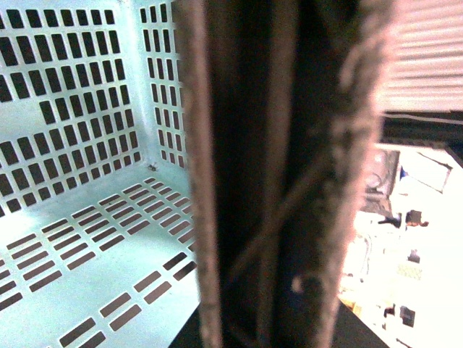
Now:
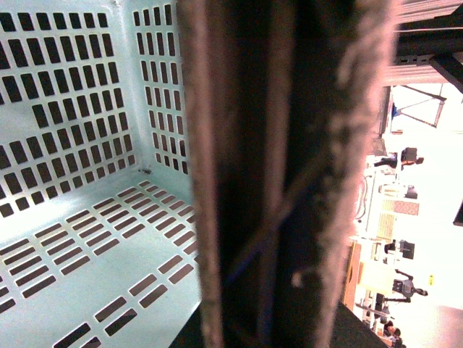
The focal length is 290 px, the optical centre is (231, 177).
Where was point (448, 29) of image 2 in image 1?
[462, 123]
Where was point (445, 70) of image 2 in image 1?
[460, 159]
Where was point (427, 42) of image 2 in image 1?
[443, 131]
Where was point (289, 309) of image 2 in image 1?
on the gripper
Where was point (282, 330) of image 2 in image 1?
on the gripper
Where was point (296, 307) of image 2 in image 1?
on the gripper
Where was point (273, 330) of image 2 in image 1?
on the gripper
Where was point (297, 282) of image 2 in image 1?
on the gripper
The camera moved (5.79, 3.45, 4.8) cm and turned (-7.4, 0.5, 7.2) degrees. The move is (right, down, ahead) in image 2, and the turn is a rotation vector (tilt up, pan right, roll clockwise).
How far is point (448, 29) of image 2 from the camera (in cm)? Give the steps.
Match in image 1: (462, 123)
Lens distortion: small
With the camera's turn undone = (462, 123) rotated by (7.4, -0.5, -7.2) degrees = (456, 54)
Shift in y = 54 - 29 = 25 px
Pixels from centre = 54 - 177 = -123 px
Depth = (focal length × move down - pixels from centre × move ahead) / shift = (290 × 3.45 - (-123) × 4.8) / 25 = (1000.5 - (-590.4)) / 25 = 1590.9 / 25 = 63.6 cm
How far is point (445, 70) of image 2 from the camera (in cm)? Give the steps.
Match in image 1: (460, 159)
Lens distortion: small
With the camera's turn undone = (460, 159) rotated by (7.4, -0.5, -7.2) degrees = (455, 92)
Shift in y = 92 - 70 = 22 px
Pixels from centre = 92 - 177 = -85 px
Depth = (focal length × move down - pixels from centre × move ahead) / shift = (290 × 3.45 - (-85) × 4.8) / 22 = (1000.5 - (-408)) / 22 = 1408.5 / 22 = 64.0 cm
